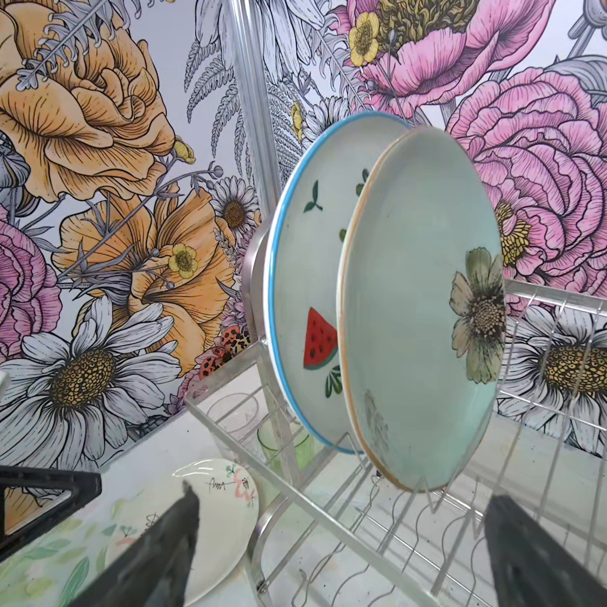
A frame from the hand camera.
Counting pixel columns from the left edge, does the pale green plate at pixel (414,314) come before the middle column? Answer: no
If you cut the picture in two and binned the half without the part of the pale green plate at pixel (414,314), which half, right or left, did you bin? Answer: left
